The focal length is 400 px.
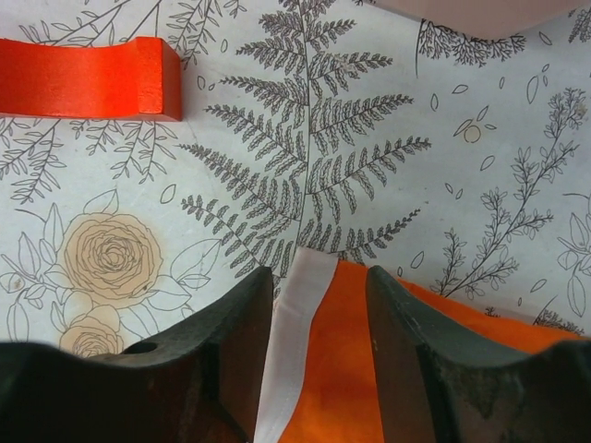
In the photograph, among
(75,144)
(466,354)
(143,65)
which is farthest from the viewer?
(75,144)

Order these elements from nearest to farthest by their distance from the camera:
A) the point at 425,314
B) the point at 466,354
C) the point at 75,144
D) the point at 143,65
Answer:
1. the point at 466,354
2. the point at 425,314
3. the point at 143,65
4. the point at 75,144

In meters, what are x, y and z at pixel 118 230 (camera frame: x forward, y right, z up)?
(0.168, -0.072, -0.004)

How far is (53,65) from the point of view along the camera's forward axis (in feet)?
0.491

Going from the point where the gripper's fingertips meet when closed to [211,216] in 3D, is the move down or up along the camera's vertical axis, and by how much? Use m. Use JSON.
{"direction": "up", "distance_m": 0.022}

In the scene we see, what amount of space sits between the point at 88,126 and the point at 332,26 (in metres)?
0.105

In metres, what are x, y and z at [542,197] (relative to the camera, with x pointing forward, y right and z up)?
(0.170, 0.110, 0.011)

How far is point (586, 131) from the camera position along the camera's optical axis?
0.547ft

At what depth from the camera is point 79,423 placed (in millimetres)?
40

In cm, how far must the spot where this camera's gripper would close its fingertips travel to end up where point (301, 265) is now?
2.3

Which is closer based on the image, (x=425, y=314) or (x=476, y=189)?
(x=425, y=314)

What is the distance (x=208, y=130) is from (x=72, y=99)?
4.9 centimetres

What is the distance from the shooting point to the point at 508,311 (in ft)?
0.581

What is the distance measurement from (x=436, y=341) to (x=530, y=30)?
0.496 feet

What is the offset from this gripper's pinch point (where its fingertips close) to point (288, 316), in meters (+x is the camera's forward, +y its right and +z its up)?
(0.025, -0.012, -0.021)

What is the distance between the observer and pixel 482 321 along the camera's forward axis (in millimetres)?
170

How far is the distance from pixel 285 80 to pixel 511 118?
97 millimetres

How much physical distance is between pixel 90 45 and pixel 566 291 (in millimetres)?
228

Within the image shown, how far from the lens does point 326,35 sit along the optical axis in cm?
15.9

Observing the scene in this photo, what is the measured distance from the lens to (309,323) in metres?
0.173

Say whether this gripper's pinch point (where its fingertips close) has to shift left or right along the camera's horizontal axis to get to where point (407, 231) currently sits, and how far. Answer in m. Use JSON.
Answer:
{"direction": "right", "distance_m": 0.040}

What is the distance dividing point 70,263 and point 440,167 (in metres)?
0.159

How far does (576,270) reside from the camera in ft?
0.575

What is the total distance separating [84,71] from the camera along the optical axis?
150 mm

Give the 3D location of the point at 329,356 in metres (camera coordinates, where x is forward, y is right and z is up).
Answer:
(0.171, 0.015, -0.058)

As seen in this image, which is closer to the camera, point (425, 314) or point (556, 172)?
point (425, 314)

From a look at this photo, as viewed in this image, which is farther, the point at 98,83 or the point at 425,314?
the point at 98,83
